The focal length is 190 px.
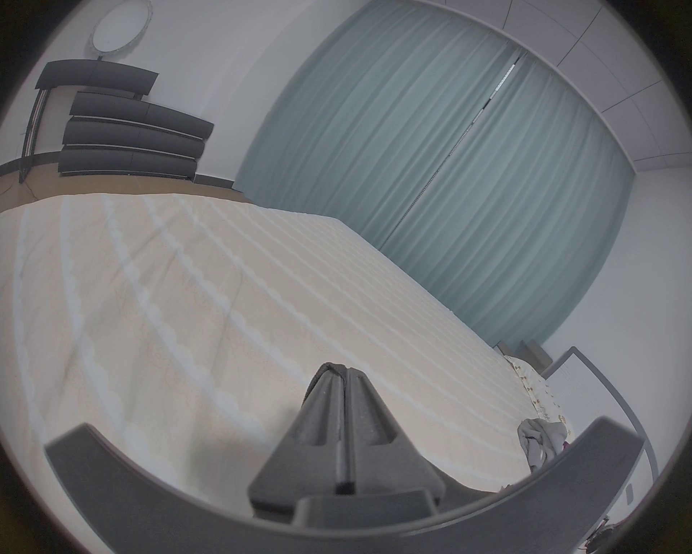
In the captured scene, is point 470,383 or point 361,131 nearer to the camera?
point 470,383

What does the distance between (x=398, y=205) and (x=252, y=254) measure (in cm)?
122.2

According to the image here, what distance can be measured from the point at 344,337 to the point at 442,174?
1367mm

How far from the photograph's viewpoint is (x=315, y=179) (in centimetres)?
144.1

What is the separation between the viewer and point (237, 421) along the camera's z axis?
0.116 metres

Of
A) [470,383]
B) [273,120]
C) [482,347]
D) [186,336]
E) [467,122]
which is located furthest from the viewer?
[273,120]

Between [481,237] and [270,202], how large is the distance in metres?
1.814

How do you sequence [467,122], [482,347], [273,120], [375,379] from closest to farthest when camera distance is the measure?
1. [375,379]
2. [482,347]
3. [467,122]
4. [273,120]

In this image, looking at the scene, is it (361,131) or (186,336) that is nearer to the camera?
(186,336)

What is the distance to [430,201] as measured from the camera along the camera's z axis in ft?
3.976

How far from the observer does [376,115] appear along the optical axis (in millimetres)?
1157

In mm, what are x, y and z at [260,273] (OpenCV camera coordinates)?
(-138, -7, 290)

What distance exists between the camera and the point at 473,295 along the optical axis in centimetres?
126.9

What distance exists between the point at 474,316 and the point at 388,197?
1153mm

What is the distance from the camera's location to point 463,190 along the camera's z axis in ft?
3.670

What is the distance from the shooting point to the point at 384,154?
4.037ft

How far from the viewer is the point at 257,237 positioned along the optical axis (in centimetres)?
37.6

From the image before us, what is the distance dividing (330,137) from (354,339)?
1.614 m

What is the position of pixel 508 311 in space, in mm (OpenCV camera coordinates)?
(1322, 277, 1206)

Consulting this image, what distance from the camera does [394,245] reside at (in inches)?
53.63

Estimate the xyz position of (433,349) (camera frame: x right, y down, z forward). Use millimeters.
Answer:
(234, 190, 448)

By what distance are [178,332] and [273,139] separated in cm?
197.8

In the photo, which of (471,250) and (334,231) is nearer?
(334,231)
